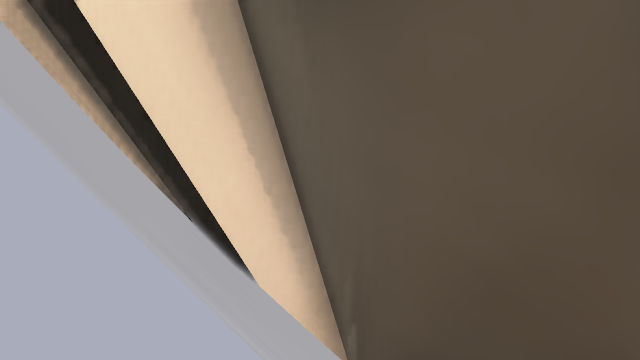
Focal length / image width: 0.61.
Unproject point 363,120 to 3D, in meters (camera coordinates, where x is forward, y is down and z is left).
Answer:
(0.145, -0.022, -0.016)

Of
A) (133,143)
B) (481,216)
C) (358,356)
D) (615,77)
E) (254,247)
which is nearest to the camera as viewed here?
(615,77)

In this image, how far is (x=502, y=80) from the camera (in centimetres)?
9.6

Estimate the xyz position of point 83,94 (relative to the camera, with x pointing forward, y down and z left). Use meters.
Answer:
(0.167, -0.036, 0.099)

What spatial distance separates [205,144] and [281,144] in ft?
0.166

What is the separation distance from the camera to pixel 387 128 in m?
0.139

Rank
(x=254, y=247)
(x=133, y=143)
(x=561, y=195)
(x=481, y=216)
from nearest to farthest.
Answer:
(x=561, y=195) → (x=481, y=216) → (x=133, y=143) → (x=254, y=247)

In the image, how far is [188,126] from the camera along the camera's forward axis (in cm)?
15.4

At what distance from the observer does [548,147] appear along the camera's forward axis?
101 mm

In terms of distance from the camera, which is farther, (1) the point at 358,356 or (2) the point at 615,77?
(1) the point at 358,356

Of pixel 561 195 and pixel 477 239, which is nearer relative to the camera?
pixel 561 195

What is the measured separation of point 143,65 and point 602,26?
4.82 inches

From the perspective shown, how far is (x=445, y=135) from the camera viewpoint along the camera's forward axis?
0.402ft

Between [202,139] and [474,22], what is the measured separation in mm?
112

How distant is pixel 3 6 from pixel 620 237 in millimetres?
202

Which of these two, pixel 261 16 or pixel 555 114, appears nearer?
pixel 555 114

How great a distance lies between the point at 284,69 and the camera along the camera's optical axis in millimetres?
156

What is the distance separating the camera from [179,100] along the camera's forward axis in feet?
0.476

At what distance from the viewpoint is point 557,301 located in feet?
0.474

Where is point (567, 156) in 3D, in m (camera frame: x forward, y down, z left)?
(0.099, -0.006, -0.062)

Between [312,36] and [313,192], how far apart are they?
0.354 feet

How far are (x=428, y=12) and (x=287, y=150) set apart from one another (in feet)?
0.401

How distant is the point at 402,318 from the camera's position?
0.912 ft
